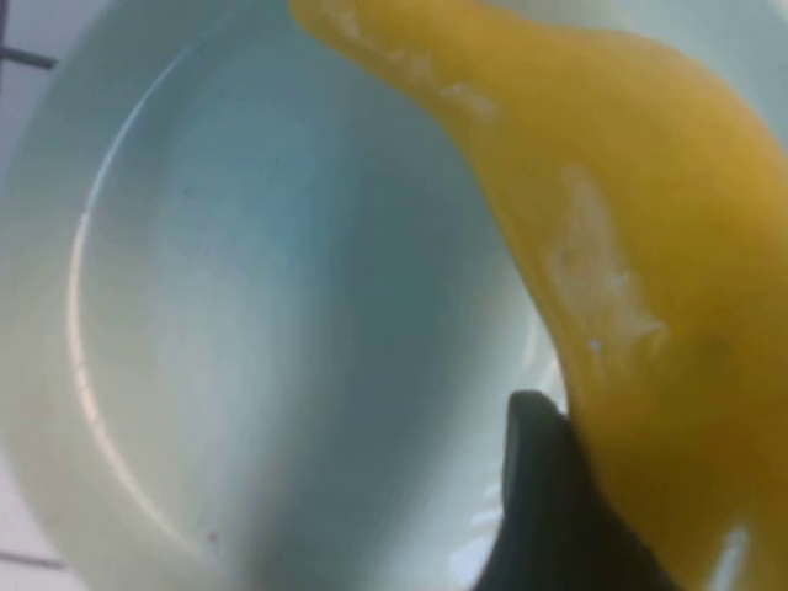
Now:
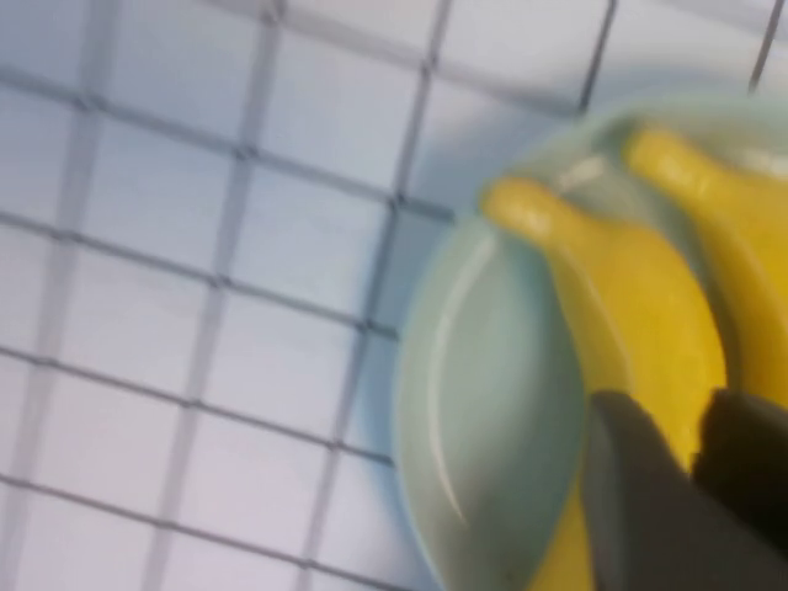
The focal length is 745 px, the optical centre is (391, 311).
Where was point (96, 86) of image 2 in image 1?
out of view
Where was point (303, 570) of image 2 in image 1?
out of view
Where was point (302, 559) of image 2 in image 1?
out of view
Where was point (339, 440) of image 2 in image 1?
out of view
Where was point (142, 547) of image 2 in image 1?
out of view
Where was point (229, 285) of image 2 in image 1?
out of view
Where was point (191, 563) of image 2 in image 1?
out of view
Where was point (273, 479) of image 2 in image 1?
out of view
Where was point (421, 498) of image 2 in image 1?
[71, 477]
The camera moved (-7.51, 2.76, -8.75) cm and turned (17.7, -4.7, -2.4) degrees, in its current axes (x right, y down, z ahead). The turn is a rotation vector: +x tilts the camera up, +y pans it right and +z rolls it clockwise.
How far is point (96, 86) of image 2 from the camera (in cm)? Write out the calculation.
Match in image 1: out of view, so can't triangulate
Estimated depth ≈ 25.8 cm
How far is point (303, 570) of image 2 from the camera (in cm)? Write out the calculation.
Match in image 1: out of view, so can't triangulate
Estimated depth ≈ 26.9 cm
